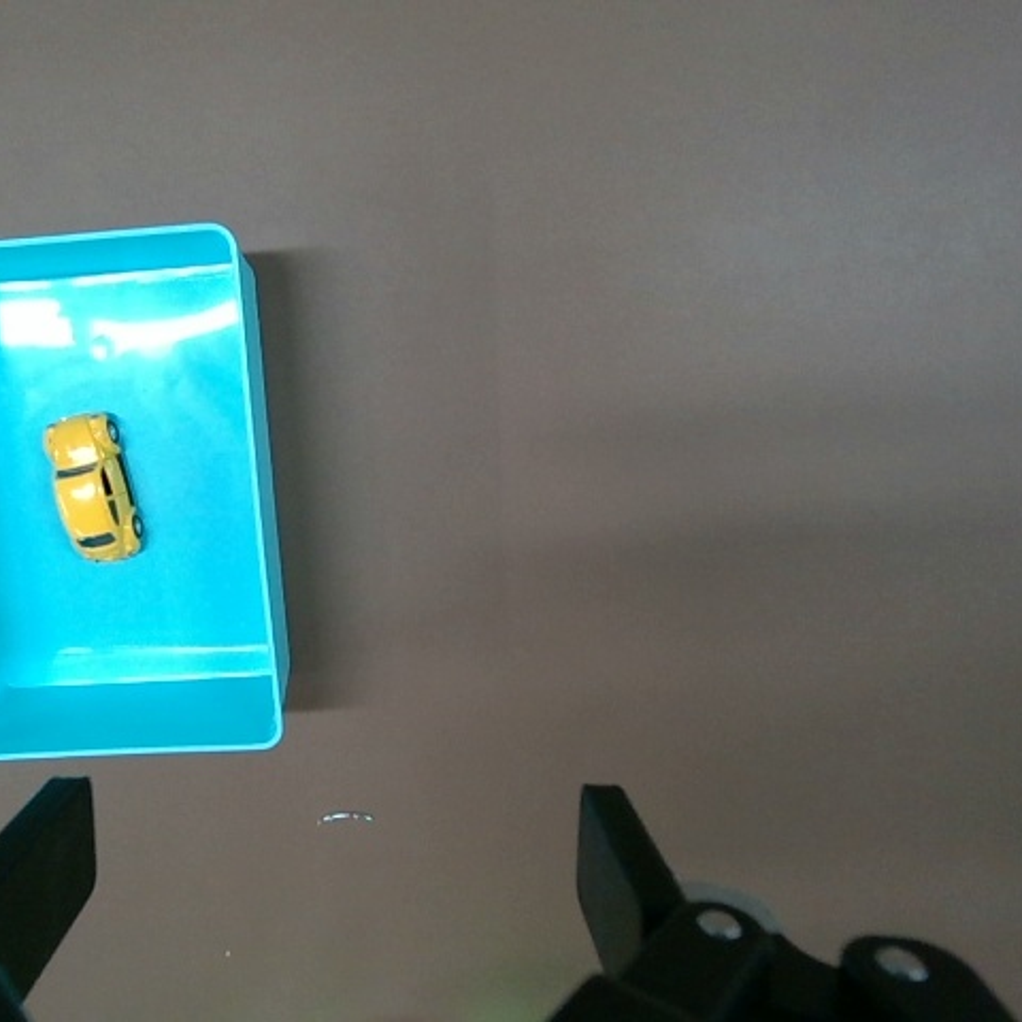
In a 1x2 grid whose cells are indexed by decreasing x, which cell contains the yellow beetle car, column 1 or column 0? column 1
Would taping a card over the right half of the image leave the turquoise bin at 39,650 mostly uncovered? yes
